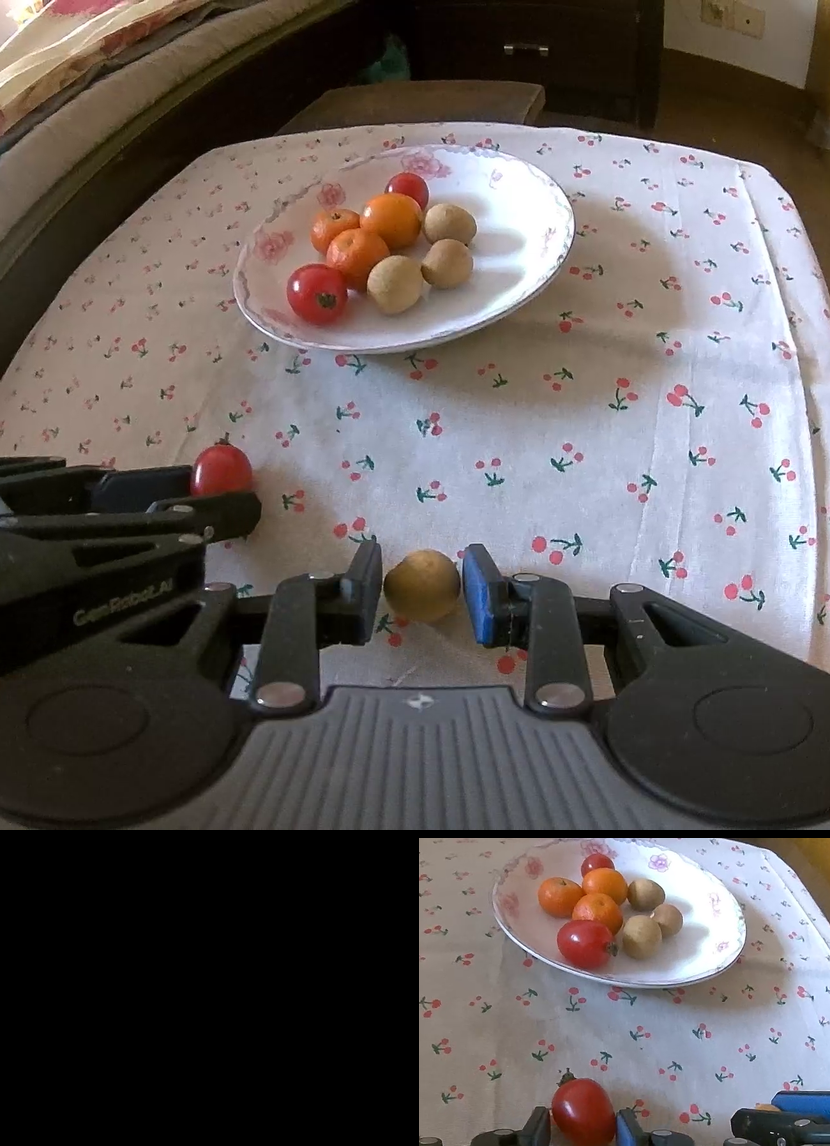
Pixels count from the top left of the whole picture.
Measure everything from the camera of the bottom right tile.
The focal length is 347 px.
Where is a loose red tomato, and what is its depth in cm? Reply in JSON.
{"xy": [583, 1118], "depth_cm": 14.5}
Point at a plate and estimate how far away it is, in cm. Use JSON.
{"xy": [725, 947], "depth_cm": 21.9}
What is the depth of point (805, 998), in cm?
24.0
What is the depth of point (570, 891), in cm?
23.1
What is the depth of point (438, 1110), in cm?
16.9
